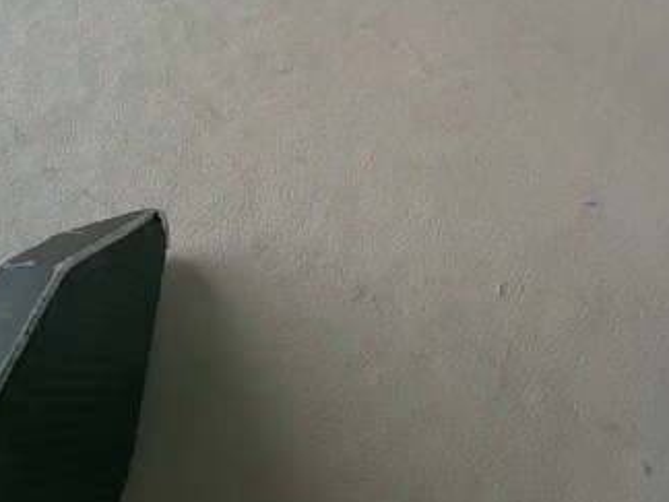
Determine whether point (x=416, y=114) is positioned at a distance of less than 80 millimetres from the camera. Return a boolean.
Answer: False
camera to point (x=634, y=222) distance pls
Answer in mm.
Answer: 115 millimetres
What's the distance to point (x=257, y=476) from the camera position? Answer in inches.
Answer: 3.6 inches
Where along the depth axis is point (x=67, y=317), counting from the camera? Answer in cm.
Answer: 7.4 centimetres
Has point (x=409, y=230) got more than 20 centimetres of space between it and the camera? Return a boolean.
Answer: False
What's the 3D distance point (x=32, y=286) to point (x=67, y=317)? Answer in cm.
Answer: 0.4 centimetres
